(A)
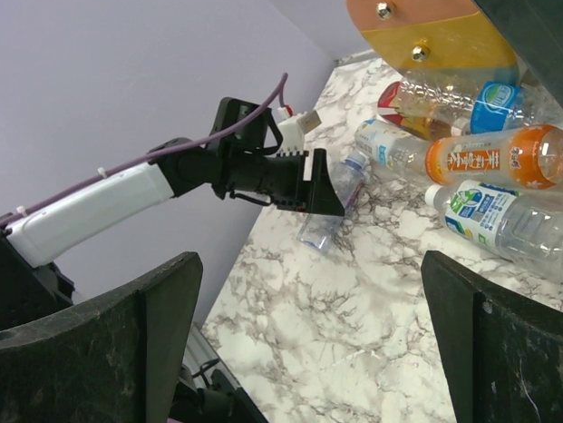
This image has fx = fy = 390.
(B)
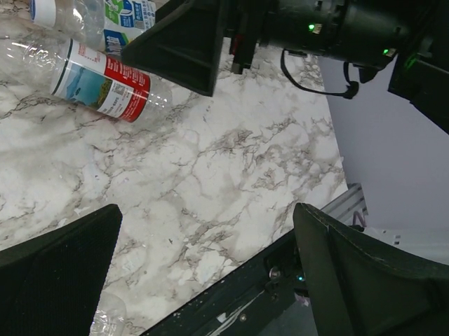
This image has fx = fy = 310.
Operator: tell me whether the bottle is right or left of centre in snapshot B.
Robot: left
